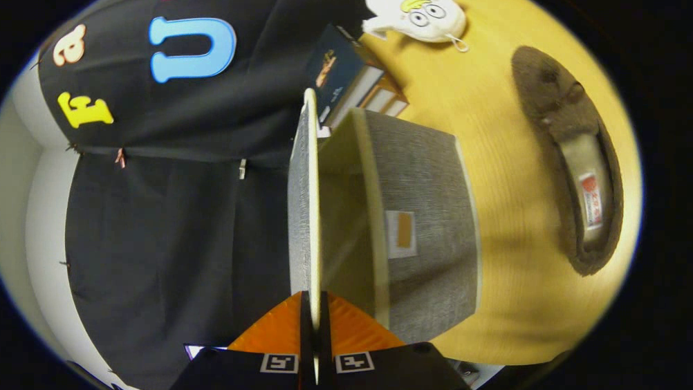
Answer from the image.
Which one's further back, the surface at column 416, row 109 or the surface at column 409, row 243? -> surface at column 416, row 109
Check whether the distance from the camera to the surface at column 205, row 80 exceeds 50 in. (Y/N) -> N
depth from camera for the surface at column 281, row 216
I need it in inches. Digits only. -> 40.7
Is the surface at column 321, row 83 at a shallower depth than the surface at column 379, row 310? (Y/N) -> N
